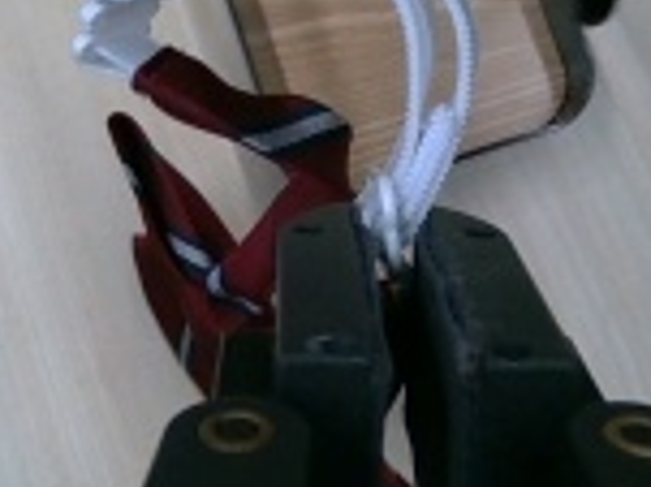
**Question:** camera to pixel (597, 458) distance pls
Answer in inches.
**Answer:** Looks like 2.7 in.

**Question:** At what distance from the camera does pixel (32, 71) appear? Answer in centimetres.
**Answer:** Estimated at 30.2 cm.

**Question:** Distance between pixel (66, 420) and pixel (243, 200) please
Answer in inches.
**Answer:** I get 3.6 in.

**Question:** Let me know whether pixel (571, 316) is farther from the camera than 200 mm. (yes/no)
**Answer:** yes

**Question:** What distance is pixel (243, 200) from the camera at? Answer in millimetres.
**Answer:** It's about 305 mm away.

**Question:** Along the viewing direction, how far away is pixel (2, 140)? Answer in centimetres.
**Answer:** That's 30.1 cm.

